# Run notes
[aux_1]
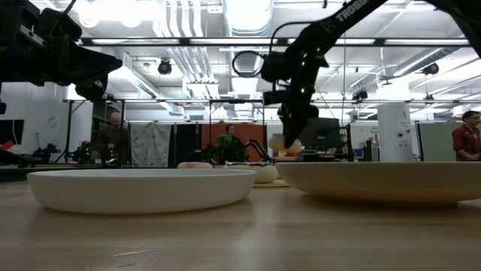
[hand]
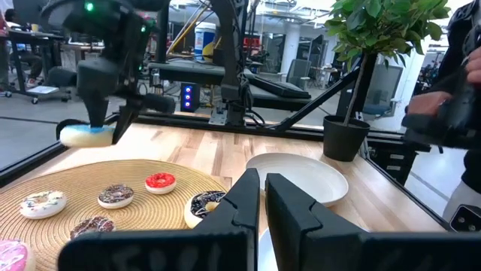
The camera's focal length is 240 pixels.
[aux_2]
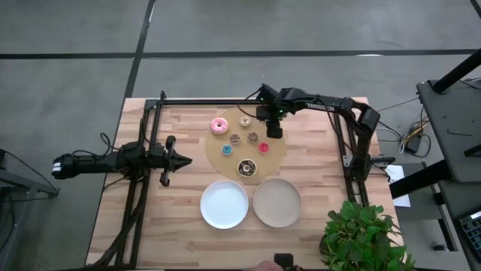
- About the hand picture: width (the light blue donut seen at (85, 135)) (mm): 36
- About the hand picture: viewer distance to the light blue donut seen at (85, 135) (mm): 389
